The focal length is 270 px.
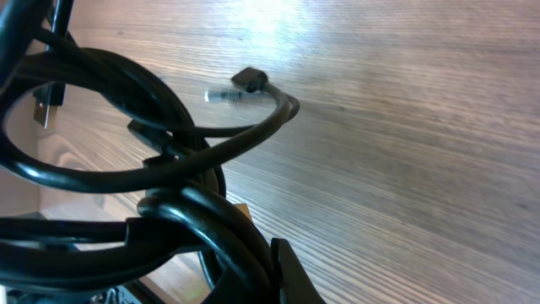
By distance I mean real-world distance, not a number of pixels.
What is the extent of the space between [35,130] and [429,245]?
833 mm

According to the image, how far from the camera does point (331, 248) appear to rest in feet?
0.848

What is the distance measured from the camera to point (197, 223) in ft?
0.255

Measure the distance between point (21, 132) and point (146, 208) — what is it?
786 mm

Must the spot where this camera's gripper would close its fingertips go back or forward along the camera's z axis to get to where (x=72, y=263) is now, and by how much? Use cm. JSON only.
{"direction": "back", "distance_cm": 2.7}

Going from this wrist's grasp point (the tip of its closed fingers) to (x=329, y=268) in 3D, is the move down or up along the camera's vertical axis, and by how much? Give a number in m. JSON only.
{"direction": "down", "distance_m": 0.078}

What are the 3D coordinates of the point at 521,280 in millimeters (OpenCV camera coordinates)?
(171, 87, 183)

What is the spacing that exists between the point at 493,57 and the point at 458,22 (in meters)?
0.032

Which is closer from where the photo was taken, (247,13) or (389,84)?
(389,84)

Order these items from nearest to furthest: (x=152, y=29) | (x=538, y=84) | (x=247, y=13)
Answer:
(x=538, y=84), (x=247, y=13), (x=152, y=29)

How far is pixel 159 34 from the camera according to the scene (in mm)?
361

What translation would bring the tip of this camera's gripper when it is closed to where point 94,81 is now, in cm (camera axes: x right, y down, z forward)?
(-6.2, -6.0, 0.3)

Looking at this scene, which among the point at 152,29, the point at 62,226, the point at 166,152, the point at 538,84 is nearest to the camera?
the point at 62,226

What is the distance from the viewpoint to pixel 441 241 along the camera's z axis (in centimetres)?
20.7

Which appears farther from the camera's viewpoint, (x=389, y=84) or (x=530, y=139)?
(x=389, y=84)

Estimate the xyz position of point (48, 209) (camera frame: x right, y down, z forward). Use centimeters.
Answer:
(-54.6, 14.4, 67.6)

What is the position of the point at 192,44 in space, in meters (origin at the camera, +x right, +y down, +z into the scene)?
(-0.090, -0.129, 0.329)

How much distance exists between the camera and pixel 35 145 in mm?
672

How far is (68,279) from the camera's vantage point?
67mm

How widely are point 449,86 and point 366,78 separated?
0.059 metres

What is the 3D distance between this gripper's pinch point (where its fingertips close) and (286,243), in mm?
12

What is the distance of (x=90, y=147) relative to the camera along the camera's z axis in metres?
0.508

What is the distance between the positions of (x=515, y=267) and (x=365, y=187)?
0.108m

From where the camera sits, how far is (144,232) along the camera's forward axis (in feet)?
0.267

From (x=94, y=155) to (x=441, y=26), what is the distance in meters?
0.550

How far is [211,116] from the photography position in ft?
1.068

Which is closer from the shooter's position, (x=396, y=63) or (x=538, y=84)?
(x=538, y=84)
